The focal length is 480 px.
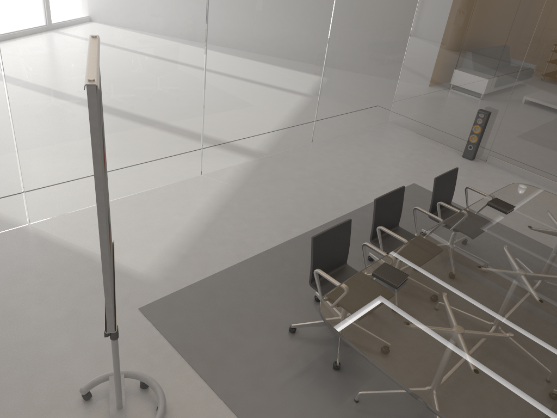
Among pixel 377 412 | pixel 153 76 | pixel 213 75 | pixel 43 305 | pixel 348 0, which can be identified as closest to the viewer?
pixel 377 412

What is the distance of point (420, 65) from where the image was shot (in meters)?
7.20

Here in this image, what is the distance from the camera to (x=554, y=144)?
243 inches

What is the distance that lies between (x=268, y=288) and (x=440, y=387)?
1824mm

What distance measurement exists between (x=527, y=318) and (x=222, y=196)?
3.19m

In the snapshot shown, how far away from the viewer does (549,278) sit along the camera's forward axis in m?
3.29

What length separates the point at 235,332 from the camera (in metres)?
3.50

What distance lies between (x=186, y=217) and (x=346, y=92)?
323 cm

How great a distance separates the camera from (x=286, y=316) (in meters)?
3.71

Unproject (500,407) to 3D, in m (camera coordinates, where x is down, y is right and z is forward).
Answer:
(0.95, 1.07, 2.31)

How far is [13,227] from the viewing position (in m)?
4.25

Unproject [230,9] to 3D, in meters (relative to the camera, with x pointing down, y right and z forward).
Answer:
(-1.98, -0.47, 4.80)

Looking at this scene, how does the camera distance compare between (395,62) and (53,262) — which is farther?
(395,62)

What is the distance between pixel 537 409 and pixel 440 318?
664 millimetres

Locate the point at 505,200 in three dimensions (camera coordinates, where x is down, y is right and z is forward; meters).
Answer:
(-0.07, 2.00, 4.25)

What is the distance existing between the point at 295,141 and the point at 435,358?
4.31 metres

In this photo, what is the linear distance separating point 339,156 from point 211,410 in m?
4.19

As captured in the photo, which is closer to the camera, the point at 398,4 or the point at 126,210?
the point at 126,210

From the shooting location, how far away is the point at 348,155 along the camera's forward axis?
21.3 ft

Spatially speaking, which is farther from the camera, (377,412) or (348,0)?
(348,0)

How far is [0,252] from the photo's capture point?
13.0 feet

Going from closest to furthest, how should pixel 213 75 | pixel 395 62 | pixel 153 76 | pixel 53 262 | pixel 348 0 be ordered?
pixel 53 262, pixel 153 76, pixel 213 75, pixel 348 0, pixel 395 62

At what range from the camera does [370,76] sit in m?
6.98
